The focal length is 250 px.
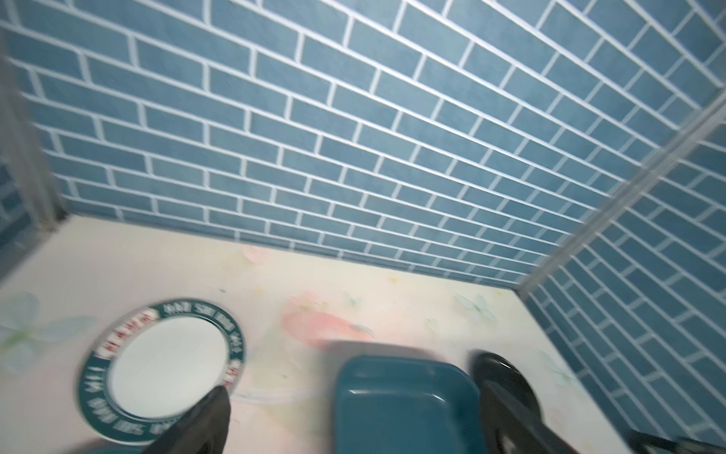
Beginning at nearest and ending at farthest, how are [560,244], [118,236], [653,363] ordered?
[118,236] < [653,363] < [560,244]

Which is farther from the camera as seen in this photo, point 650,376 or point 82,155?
point 650,376

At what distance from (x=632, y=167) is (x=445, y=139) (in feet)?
1.68

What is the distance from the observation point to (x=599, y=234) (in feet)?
2.29

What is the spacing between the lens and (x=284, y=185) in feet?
1.69

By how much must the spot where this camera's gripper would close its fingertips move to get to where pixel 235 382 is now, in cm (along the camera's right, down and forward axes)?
(-16.7, 12.8, 26.9)

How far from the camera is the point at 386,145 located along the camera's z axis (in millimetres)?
494

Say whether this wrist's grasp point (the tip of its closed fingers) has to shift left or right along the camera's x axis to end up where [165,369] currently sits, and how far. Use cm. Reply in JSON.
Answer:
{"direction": "left", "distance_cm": 25.3}

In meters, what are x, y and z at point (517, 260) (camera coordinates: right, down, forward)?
(0.510, 0.037, 0.785)

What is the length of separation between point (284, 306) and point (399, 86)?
416 mm

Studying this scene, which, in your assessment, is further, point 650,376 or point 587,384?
point 587,384

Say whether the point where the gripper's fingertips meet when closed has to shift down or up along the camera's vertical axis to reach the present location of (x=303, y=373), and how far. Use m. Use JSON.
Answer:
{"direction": "down", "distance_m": 0.136}

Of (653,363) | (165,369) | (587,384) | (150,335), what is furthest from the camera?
(587,384)

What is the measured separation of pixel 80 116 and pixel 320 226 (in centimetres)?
42.1

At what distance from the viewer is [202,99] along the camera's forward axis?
40.1 centimetres

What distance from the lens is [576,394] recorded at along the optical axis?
598mm

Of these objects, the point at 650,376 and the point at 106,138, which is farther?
the point at 650,376

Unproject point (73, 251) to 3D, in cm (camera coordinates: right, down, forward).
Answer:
(-45.3, 0.3, 41.2)

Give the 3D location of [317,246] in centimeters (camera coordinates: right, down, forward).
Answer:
(-9.0, -0.2, 63.0)

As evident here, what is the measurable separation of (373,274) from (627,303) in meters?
0.63

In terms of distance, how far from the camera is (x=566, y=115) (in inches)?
20.07

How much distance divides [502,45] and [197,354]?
0.66 m

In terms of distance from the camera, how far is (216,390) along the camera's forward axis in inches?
3.46

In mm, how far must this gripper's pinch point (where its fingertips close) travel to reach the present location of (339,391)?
314

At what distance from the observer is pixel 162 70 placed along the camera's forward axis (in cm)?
37.2

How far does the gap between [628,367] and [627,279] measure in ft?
0.65

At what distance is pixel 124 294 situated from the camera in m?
0.39
